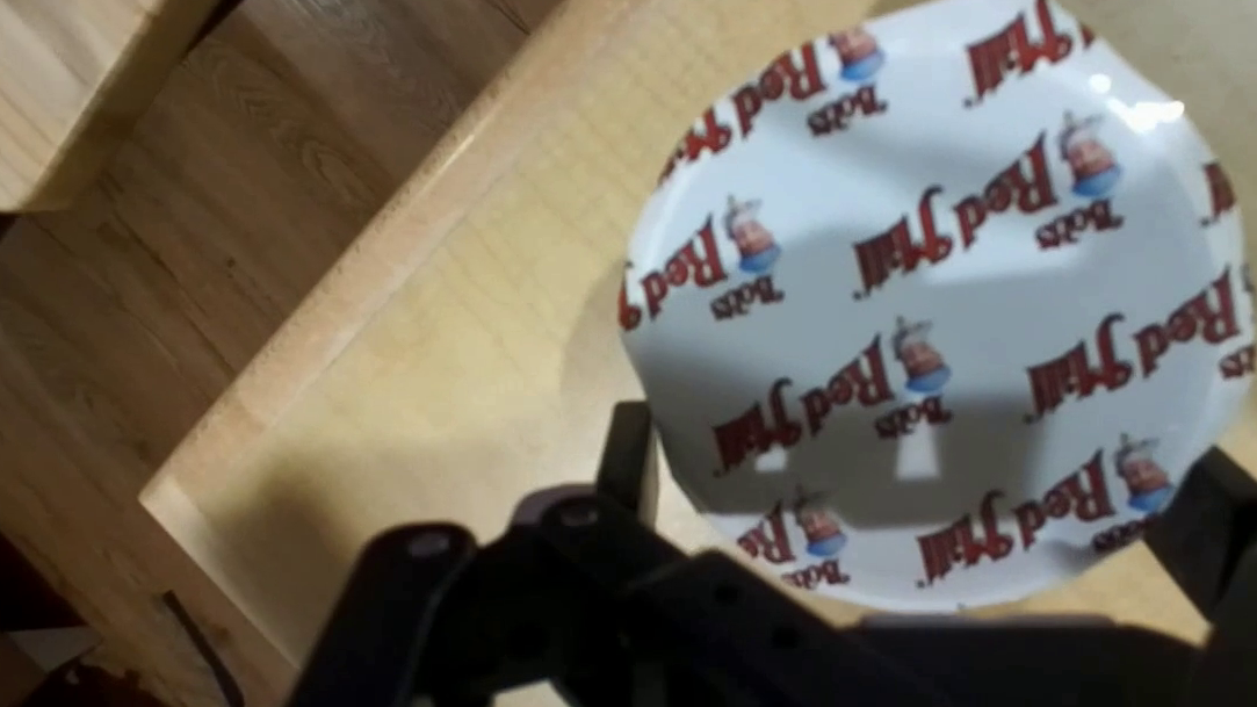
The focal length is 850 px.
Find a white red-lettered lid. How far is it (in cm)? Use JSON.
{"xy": [937, 293], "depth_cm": 12.7}
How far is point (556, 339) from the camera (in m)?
0.237
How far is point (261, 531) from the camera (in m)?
0.271
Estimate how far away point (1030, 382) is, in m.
0.127
